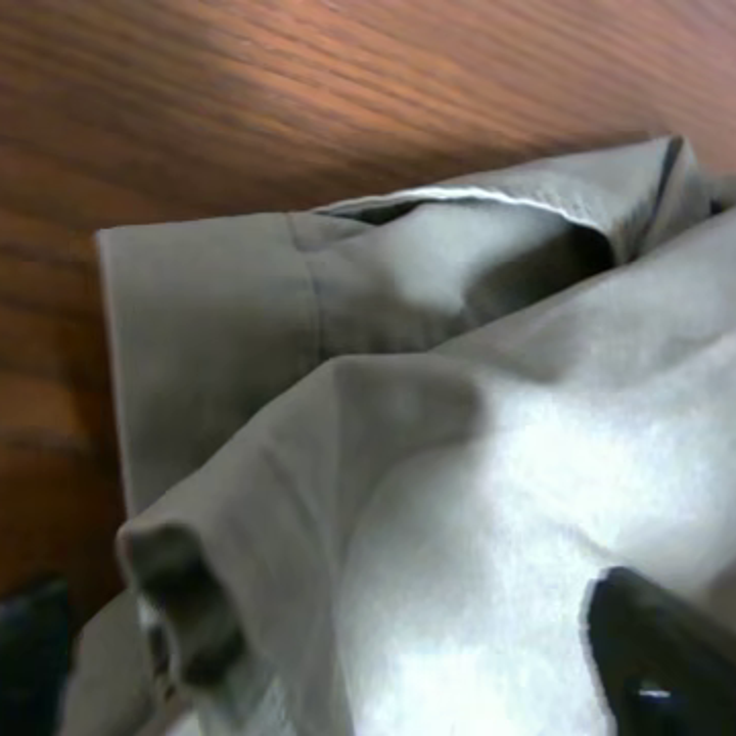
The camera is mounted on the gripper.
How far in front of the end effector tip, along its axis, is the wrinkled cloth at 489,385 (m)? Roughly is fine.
approx. 0.08 metres

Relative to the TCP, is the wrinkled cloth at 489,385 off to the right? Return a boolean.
true

